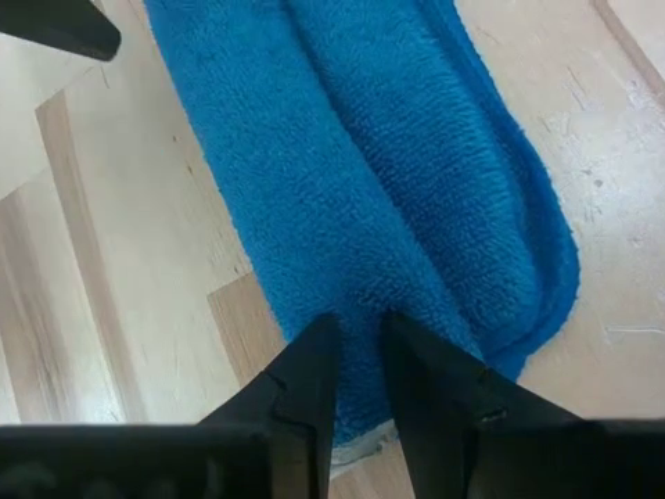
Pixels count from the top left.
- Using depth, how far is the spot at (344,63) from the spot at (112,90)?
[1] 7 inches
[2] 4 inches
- 2
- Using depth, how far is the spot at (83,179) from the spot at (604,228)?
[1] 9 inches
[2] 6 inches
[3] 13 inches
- 2
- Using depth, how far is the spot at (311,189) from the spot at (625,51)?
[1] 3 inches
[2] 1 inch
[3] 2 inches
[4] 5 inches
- 1
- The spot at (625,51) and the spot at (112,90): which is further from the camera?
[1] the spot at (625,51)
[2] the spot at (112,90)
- 2
